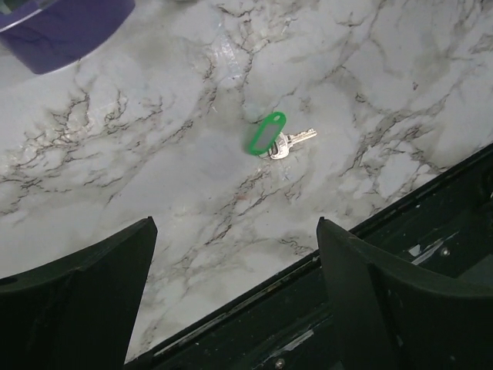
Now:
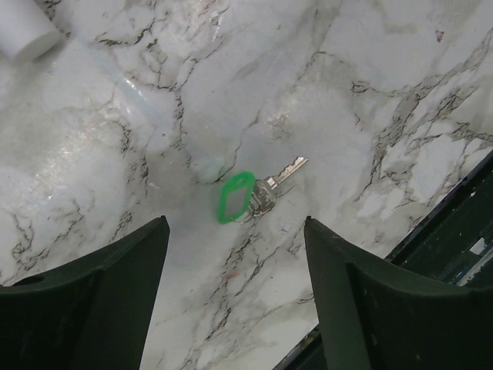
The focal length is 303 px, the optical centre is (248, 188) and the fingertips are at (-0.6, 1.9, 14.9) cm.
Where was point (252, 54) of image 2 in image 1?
[302, 51]
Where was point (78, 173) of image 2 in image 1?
[171, 80]
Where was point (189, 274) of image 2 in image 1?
[213, 184]
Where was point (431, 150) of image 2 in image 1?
[396, 160]
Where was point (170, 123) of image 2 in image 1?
[240, 73]
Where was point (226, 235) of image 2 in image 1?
[248, 164]
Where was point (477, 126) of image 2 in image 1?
[429, 155]
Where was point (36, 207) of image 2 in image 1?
[135, 92]
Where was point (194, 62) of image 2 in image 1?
[267, 41]
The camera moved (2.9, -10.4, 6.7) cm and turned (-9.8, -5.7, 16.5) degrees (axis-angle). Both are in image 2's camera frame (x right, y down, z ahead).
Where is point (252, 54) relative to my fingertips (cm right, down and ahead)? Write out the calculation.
Same point in image 1: (302, 51)
Lens distortion: small
Corrected for the turn = (302, 51) rotated by (9.8, 5.7, -16.5) degrees = (286, -36)
Parallax in y = -36 - 54 = -90 px
Pixels from centre = -36 - 188 = -224 px
Depth = (focal length * move down - pixels from centre * move ahead) / parallax = (303 * (-10.4) - (-224) * 6.7) / (-90) = (-3151.2 - (-1500.8)) / (-90) = -1650.4 / (-90) = 18.3 cm
Right of the camera = (x - centre x) * depth / focal length = (252 - 248) * 18.3 / 303 = 0.2 cm
Down from the camera = (y - centre y) * depth / focal length = (54 - 188) * 18.3 / 303 = -8.1 cm
Offset = (right, down, depth) - fingertips = (0.2, -8.1, 18.3) - (-0.6, 1.9, 14.9) = (0.8, -10.0, 3.4) cm
Between the fingers? no
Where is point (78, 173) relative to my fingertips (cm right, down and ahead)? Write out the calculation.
Same point in image 1: (171, 80)
Lens distortion: small
Corrected for the turn = (171, 80) rotated by (9.8, 5.7, -16.5) degrees = (162, 46)
Parallax in y = 46 - 173 = -127 px
Pixels from centre = 46 - 188 = -142 px
Depth = (focal length * move down - pixels from centre * move ahead) / parallax = (303 * (-10.4) - (-142) * 6.7) / (-127) = (-3151.2 - (-951.4)) / (-127) = -2199.8 / (-127) = 17.3 cm
Right of the camera = (x - centre x) * depth / focal length = (78 - 248) * 17.3 / 303 = -9.7 cm
Down from the camera = (y - centre y) * depth / focal length = (173 - 188) * 17.3 / 303 = -0.9 cm
Offset = (right, down, depth) - fingertips = (-9.7, -0.9, 17.3) - (-0.6, 1.9, 14.9) = (-9.1, -2.8, 2.4) cm
Between the fingers? no
